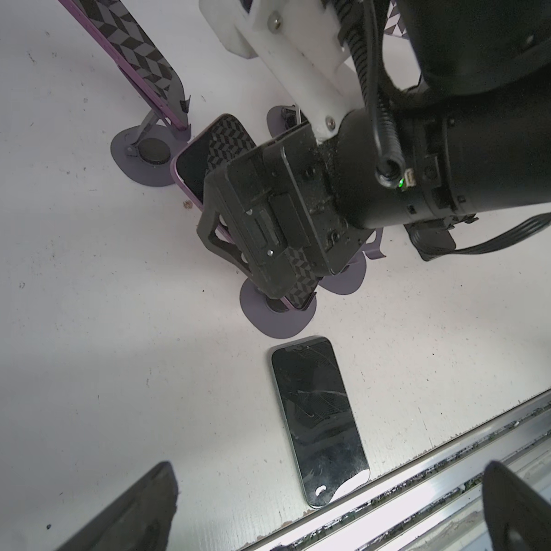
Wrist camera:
Position of the phone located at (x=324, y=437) w.r.t. the fingertips, camera axes x forward, y left, z up, in cm. (21.9, -0.8, -8.5)
